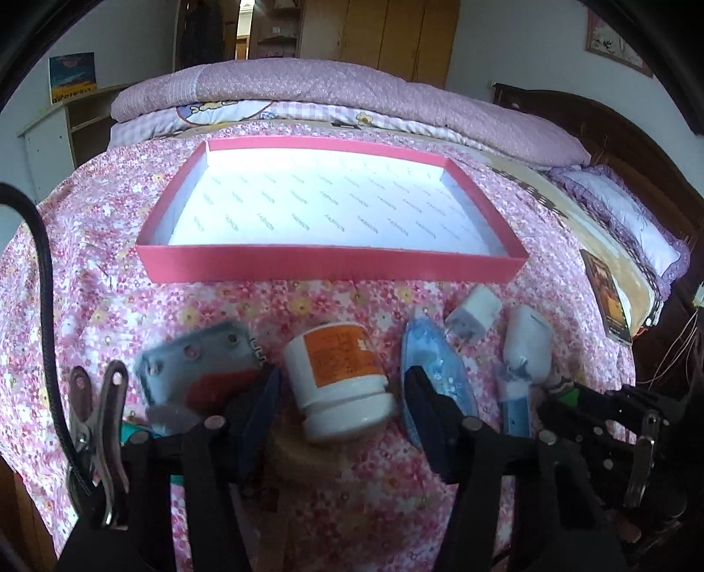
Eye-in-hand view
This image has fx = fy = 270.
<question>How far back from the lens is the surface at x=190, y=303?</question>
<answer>5.7 inches</answer>
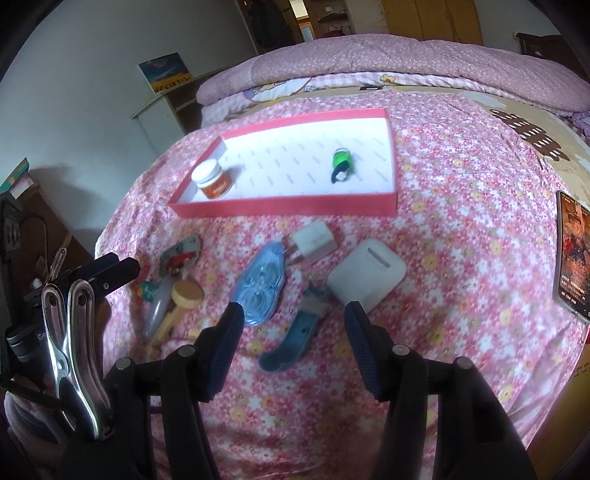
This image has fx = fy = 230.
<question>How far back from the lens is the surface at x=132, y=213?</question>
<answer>13.9 inches</answer>
